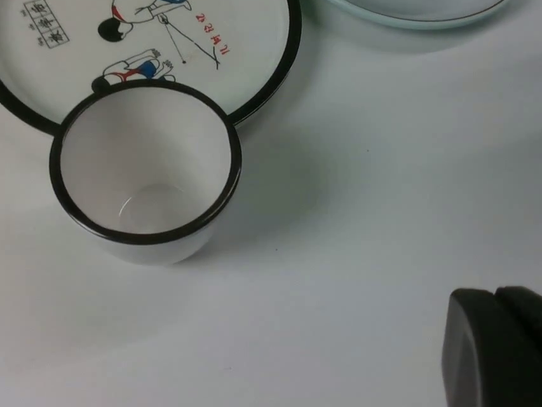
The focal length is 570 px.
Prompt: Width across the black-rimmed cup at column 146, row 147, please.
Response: 7.5 centimetres

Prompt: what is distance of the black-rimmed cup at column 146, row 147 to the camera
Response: 27.7 centimetres

